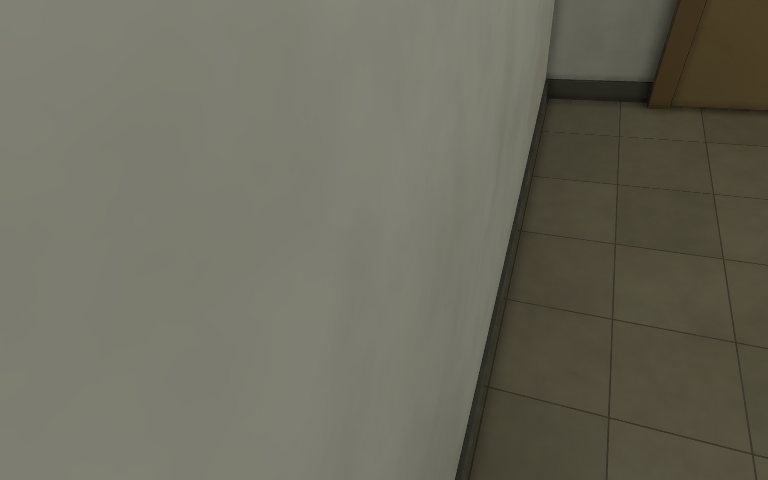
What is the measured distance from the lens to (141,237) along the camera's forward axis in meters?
0.116

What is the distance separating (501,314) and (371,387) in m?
0.952

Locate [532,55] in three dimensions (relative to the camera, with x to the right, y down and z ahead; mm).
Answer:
(353, -439, 1083)

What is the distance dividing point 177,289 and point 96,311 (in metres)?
0.025

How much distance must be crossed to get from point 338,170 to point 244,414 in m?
0.112

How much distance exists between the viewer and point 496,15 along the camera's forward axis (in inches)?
21.56

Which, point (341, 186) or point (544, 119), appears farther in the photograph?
point (544, 119)

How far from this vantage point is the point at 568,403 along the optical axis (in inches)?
40.37

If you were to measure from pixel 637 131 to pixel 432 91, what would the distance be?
1.550 meters

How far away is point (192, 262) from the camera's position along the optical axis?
134mm

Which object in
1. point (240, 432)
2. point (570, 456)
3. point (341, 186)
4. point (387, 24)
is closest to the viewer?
point (240, 432)

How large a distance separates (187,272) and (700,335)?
4.156ft

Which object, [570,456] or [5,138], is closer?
[5,138]

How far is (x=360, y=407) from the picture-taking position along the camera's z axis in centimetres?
29.6

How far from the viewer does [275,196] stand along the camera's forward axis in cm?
16.9

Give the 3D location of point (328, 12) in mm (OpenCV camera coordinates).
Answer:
(-23, -92, 185)

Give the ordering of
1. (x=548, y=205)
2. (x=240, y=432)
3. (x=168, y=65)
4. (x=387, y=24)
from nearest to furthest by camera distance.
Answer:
(x=168, y=65)
(x=240, y=432)
(x=387, y=24)
(x=548, y=205)

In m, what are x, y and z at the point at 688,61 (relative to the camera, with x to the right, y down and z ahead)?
(1.025, -0.601, 1.533)

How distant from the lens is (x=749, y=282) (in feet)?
3.786

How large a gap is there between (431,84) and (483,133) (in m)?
0.270

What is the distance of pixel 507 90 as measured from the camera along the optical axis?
0.749 metres

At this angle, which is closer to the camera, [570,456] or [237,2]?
[237,2]

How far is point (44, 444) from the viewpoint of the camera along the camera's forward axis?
0.100m
